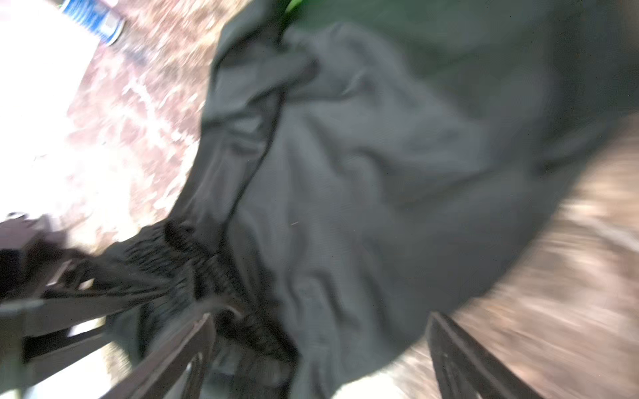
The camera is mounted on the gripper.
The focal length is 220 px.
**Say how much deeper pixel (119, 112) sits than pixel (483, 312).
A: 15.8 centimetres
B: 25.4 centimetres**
B

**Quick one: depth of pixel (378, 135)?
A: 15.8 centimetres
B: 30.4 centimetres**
A

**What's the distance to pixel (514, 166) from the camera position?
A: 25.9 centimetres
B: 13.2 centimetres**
B

